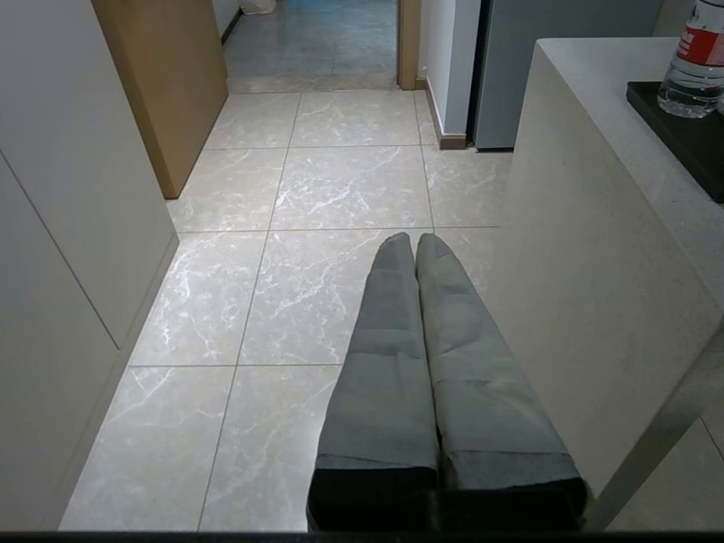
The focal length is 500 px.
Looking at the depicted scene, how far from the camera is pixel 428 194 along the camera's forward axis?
1880 mm

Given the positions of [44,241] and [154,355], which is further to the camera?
[154,355]

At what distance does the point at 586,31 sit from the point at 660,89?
1.360m

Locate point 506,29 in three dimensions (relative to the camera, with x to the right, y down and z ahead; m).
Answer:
(0.511, -0.854, 1.764)

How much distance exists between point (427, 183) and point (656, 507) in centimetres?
127.6

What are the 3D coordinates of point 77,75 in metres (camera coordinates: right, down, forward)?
(-0.635, -0.438, 1.125)

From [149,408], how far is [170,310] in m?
0.329

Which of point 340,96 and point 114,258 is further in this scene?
point 340,96

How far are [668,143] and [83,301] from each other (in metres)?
1.122

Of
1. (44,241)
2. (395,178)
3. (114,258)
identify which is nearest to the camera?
(44,241)

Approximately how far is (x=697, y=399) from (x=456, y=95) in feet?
5.755

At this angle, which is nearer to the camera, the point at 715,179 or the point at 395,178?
the point at 715,179

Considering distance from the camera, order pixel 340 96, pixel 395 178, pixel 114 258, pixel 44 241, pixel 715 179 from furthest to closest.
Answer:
pixel 340 96
pixel 395 178
pixel 114 258
pixel 44 241
pixel 715 179

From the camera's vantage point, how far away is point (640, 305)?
0.492 metres

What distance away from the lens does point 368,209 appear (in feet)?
5.962

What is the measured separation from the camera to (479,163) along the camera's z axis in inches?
79.43

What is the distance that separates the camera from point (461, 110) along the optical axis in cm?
203.8

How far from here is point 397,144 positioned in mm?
2148

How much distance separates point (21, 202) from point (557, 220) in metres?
0.927

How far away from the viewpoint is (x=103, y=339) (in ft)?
3.876

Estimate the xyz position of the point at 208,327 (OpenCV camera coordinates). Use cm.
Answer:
(-42.8, 15.6, 139.8)

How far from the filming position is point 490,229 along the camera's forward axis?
170.7 cm

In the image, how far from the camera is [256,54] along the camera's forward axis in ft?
9.522
